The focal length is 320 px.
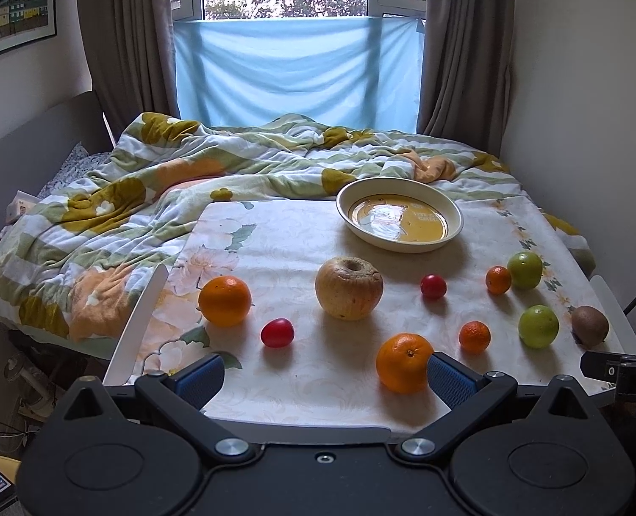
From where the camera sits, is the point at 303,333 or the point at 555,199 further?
the point at 555,199

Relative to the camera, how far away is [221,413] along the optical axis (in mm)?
252

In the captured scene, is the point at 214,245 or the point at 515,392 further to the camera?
the point at 214,245

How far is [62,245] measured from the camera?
69.2 cm

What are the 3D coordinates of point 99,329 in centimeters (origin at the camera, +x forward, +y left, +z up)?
(59.5, 51.2, -15.4)

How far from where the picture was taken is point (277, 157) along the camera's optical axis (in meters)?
1.040

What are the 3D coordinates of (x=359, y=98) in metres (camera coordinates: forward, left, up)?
(1.504, -0.212, 0.842)

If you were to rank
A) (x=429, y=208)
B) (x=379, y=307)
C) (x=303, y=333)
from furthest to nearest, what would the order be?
(x=429, y=208) → (x=379, y=307) → (x=303, y=333)

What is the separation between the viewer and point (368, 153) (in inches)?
44.52

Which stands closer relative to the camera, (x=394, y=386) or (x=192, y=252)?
(x=394, y=386)

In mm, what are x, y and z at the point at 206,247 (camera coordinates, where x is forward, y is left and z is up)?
(443, 162, 17)

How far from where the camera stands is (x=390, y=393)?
271 millimetres

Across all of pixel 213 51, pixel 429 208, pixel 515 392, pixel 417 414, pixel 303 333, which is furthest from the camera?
pixel 213 51

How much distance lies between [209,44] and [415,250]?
156.9 centimetres

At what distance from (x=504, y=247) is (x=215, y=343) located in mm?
440

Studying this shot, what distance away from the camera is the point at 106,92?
3.940 ft

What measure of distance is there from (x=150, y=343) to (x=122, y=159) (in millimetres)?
984

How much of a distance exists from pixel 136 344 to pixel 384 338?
27.2 cm

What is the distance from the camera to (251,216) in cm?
50.2

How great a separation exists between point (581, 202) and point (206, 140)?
51.85 inches

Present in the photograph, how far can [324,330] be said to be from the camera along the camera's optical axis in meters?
0.330

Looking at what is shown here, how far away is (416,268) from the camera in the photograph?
40.5cm

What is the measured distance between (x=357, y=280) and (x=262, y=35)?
1.540 metres
